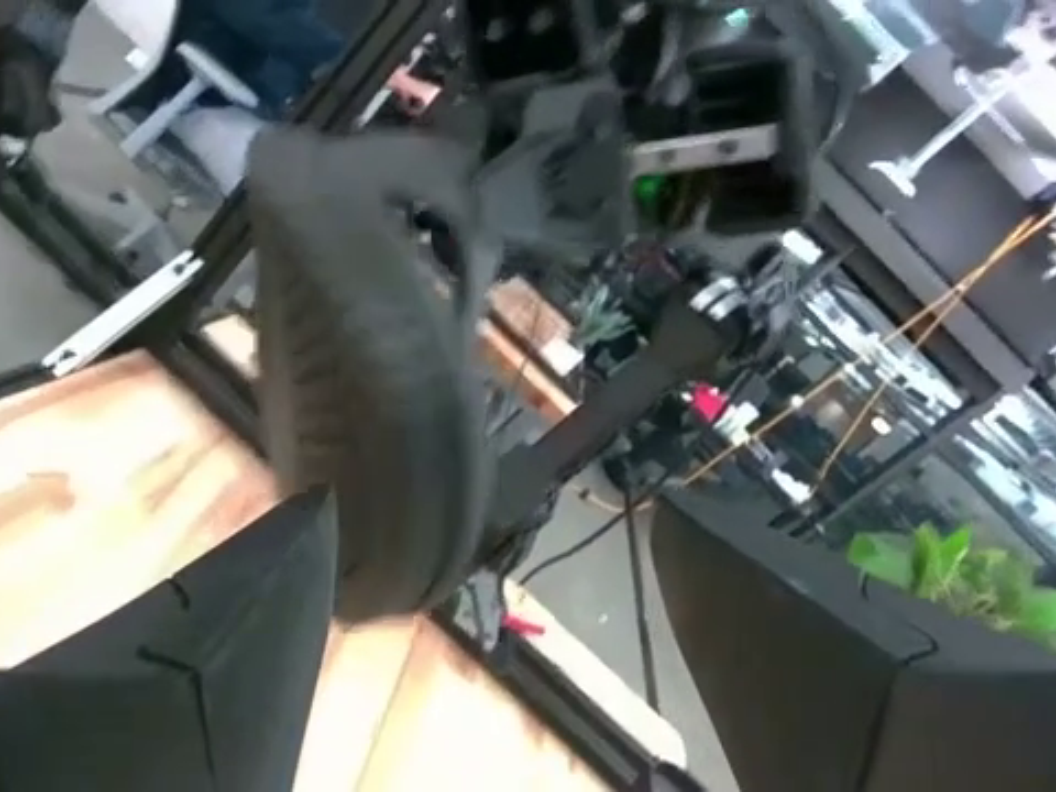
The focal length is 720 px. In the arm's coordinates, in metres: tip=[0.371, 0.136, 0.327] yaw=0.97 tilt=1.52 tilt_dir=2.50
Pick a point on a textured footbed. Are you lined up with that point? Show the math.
Textured footbed: at (368, 381)
Going straight down, the gripper lands: below the image
Offset right in the image ≈ -0.026 m
Offset up in the image ≈ 0.021 m
Image right, in the arm's axes = (cos(yaw), sin(yaw)) = (cos(0.97), sin(0.97)) = (0.565, 0.825)
Image up, in the arm's axes = (-sin(yaw), cos(yaw)) = (-0.825, 0.565)
Move = offset right · image right + offset up · image up = -0.026 · (0.565, 0.825) + 0.021 · (-0.825, 0.565) = (-0.032, -0.010) m
Target = tip + move = (0.371, 0.136) + (-0.032, -0.010) = (0.339, 0.126) m
Length of the move = √((-0.032)² + (-0.010)²) = 0.034 m
Lined up (within 0.02 m)? 0.034 ≥ 0.02, so no
